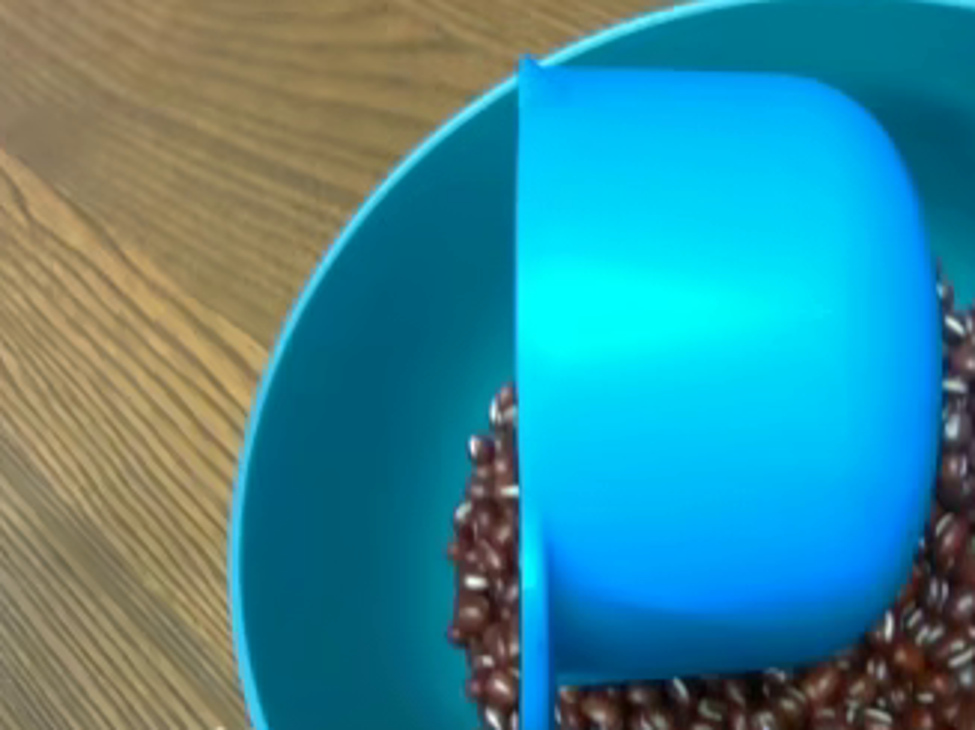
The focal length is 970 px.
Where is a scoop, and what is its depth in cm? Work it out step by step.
Pixel: (729, 353)
Edges: (520, 478), (931, 478)
Apparent size = 931 - 520 = 411 px
True size: about 4.6 cm
Depth = focal length * true size / apparent size = 970 * 4.6 / 411 = 10.9 cm
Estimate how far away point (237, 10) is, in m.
0.354
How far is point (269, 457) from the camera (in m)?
0.163
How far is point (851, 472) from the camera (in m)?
0.103
